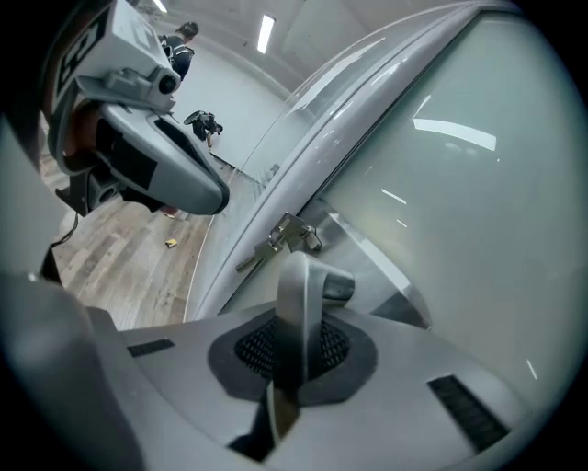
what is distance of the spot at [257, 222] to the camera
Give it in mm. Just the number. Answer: 216
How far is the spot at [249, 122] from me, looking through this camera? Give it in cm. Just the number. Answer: 305.5
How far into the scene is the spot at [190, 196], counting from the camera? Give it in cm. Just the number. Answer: 7.8
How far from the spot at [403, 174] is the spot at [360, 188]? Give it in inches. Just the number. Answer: 1.9
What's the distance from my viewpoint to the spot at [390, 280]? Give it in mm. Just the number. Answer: 90
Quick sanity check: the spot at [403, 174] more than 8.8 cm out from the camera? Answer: Yes.
